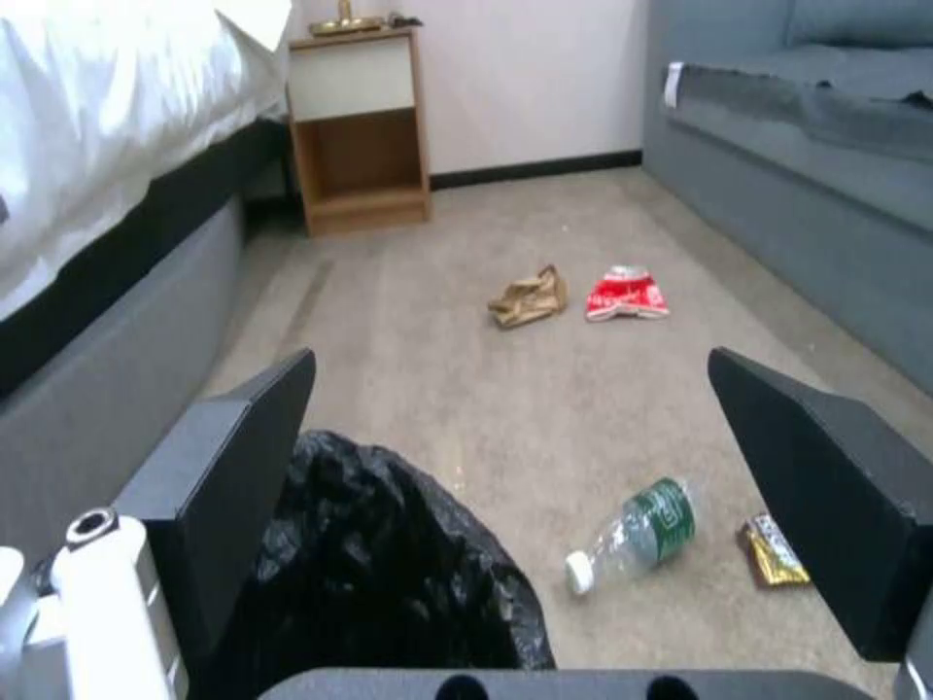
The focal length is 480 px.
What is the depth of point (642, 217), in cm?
142.6
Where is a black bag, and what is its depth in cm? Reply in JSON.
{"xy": [390, 573], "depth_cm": 27.1}
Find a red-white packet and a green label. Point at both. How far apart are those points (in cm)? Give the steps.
Red-white packet: pixel (628, 293), depth ~ 99.8 cm
Green label: pixel (670, 519), depth ~ 52.2 cm
Gap in the image plane ~ 25.8 cm
Depth gap = 99.8 - 52.2 = 47.6 cm
Total distance = sqrt(gap in the image plane**2 + depth gap**2) = sqrt(25.8**2 + 47.6**2) = 54.1 cm
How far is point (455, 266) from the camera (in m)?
1.27
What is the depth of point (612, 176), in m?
1.78
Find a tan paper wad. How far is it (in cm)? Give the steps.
Pixel: (527, 298)
Opposite edges: (493, 318), (565, 283)
Span in the image = sqrt((565 - 493)**2 + (318 - 283)**2) = 80 px
True span ~ 16.9 cm
Distance = focal length * true span / span in the image = 480 * 16.9 / 80 = 101.4 cm
